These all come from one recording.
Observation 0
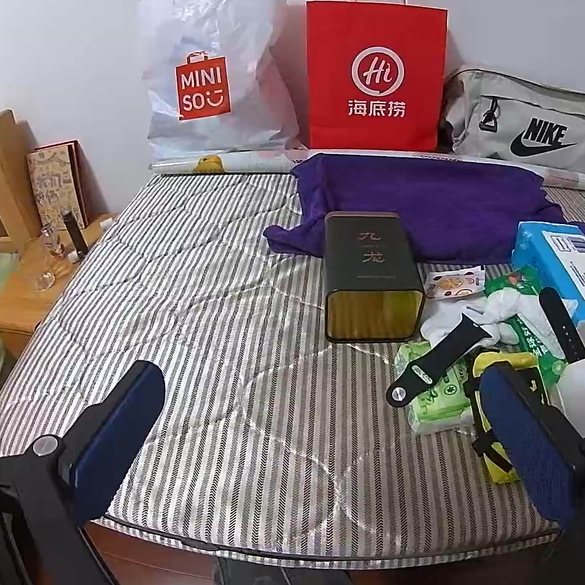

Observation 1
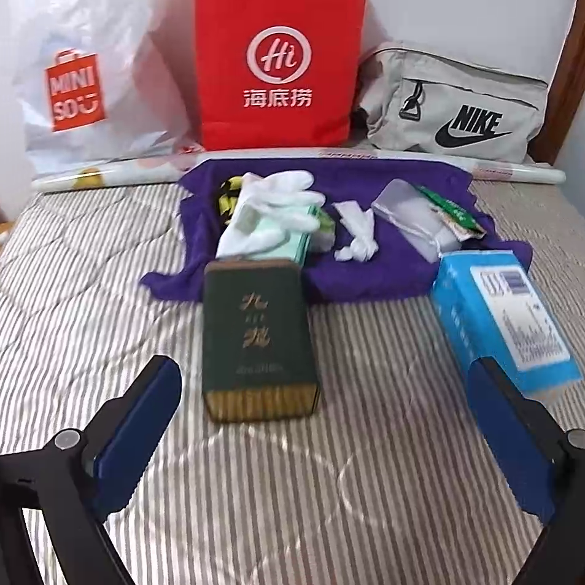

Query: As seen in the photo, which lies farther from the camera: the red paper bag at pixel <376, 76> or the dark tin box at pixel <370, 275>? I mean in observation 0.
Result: My answer is the red paper bag.
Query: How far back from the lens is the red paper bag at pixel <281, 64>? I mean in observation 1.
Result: It's about 18.4 inches away.
